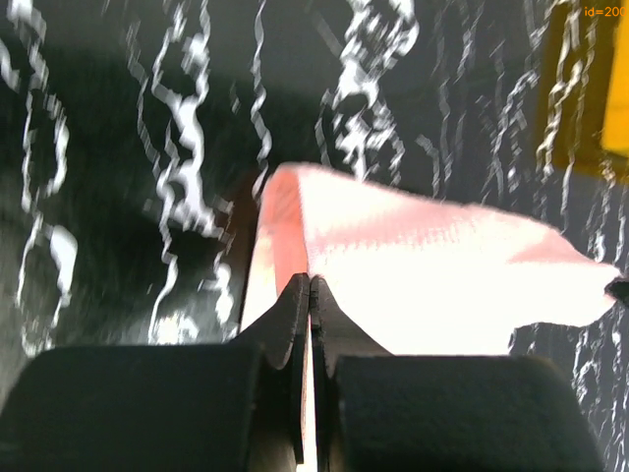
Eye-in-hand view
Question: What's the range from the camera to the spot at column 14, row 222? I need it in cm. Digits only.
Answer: 14.8

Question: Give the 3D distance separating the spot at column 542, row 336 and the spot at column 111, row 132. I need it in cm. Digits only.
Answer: 40.5

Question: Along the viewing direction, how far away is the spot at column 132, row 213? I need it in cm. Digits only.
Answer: 17.0

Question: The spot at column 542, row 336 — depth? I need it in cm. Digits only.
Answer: 37.8

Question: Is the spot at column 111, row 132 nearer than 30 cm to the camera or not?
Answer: Yes.

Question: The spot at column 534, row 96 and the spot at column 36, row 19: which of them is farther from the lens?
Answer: spot at column 534, row 96

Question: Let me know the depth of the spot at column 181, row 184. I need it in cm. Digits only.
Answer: 17.9

